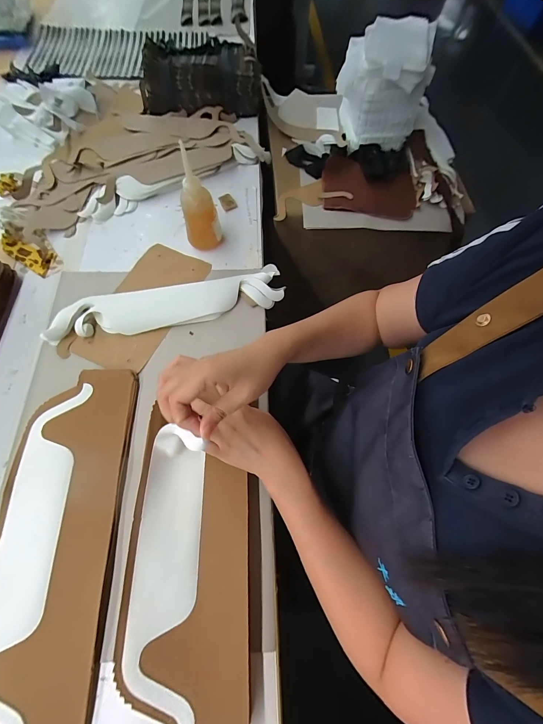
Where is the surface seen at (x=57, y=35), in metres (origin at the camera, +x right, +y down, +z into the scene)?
(-0.577, -0.879, 0.811)

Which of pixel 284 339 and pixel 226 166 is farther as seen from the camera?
pixel 226 166

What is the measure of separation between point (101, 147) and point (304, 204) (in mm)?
443

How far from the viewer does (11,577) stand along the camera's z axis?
0.342 metres

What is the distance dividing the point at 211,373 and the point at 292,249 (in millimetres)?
531

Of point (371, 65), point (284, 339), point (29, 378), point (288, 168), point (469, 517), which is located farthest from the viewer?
point (288, 168)

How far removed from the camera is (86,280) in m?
0.532

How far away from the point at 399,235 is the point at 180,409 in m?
0.632

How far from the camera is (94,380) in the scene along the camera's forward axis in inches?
17.22

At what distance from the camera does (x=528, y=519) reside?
0.565ft

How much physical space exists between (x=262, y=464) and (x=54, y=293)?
47.1cm

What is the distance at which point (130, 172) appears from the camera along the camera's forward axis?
2.028ft

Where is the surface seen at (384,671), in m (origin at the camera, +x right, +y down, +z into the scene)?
(0.105, 0.289, 0.264)

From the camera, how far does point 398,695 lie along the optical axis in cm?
25.1

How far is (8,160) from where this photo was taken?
62.1cm

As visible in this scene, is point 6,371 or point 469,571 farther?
point 6,371

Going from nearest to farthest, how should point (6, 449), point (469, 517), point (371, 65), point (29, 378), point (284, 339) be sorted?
point (469, 517)
point (284, 339)
point (6, 449)
point (29, 378)
point (371, 65)

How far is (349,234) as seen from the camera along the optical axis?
0.651m

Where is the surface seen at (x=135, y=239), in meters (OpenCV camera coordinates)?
(-0.256, -0.230, 0.559)

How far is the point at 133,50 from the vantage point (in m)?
0.808

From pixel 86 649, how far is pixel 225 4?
154.5 centimetres

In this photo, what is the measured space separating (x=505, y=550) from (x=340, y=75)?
0.964 meters

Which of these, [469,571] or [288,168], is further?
[288,168]
